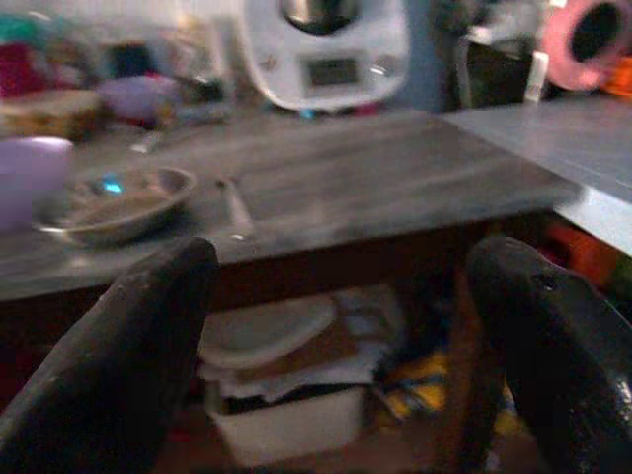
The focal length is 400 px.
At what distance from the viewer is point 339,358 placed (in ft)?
2.60

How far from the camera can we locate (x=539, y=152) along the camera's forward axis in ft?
1.49

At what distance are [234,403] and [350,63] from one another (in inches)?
25.39

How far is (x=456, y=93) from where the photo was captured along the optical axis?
2.899 feet

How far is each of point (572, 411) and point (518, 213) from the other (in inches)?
13.11

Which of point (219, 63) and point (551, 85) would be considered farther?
point (219, 63)

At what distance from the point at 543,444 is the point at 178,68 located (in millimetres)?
880

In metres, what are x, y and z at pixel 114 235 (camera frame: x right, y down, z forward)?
(-0.164, 0.000, 0.319)

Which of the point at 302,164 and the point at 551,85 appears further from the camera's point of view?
the point at 551,85

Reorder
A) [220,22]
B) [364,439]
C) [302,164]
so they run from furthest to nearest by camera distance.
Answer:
[364,439] > [220,22] > [302,164]

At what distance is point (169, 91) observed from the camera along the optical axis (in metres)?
0.73

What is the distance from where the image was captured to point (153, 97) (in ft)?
2.25

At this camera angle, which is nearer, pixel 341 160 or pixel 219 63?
pixel 341 160

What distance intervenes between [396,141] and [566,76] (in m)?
0.33

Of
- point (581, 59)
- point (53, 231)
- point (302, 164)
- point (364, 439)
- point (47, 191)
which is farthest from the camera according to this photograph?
point (364, 439)

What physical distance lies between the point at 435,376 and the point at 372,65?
2.017 ft

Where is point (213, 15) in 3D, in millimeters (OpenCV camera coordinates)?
(-208, -435, 785)

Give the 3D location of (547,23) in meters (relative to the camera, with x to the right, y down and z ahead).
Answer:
(0.342, -0.318, 0.595)

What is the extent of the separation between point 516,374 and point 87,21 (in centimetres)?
95.7

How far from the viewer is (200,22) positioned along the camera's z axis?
0.77m

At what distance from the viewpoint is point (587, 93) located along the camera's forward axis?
0.67 meters

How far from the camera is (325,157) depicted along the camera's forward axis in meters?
0.49

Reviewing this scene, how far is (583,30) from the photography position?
586 millimetres
